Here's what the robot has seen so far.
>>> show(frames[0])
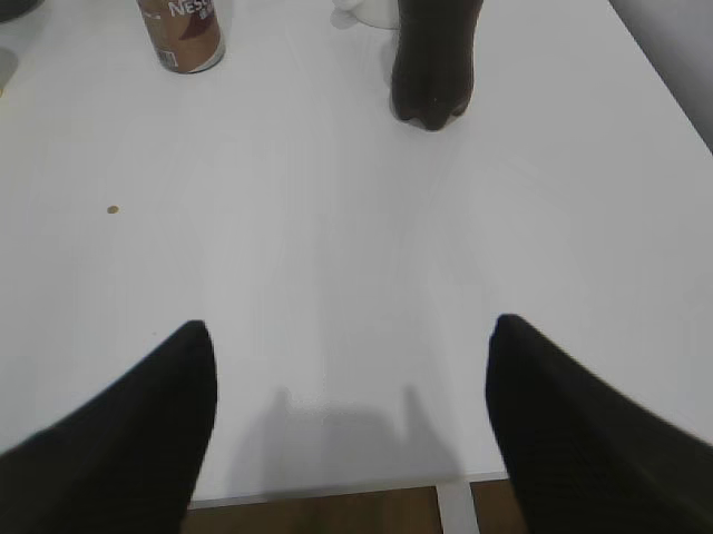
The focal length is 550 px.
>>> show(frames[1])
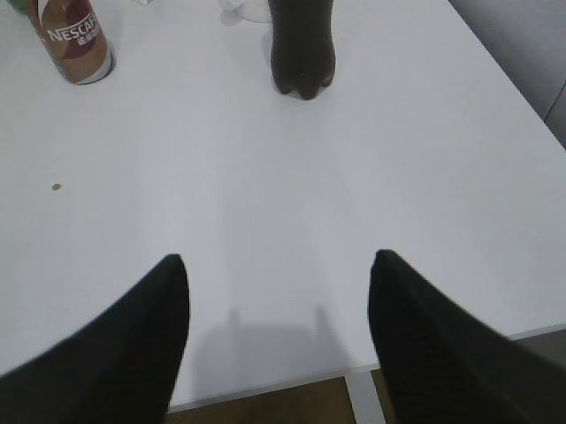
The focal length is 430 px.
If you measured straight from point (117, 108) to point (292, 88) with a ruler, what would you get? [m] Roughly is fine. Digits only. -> 0.16
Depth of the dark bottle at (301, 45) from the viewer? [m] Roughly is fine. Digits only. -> 0.35
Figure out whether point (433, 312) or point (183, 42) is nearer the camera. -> point (433, 312)
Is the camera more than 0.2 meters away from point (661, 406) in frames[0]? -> Yes
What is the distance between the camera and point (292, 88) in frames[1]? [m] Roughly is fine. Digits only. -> 0.40
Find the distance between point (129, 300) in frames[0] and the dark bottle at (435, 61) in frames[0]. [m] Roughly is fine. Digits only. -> 0.24
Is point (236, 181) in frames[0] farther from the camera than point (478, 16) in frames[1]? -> No
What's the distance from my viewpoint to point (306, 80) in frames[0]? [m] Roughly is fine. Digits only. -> 0.43
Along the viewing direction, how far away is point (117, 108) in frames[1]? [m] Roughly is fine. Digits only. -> 0.41
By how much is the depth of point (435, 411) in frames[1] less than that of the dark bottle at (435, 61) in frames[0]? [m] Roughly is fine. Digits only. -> 0.27
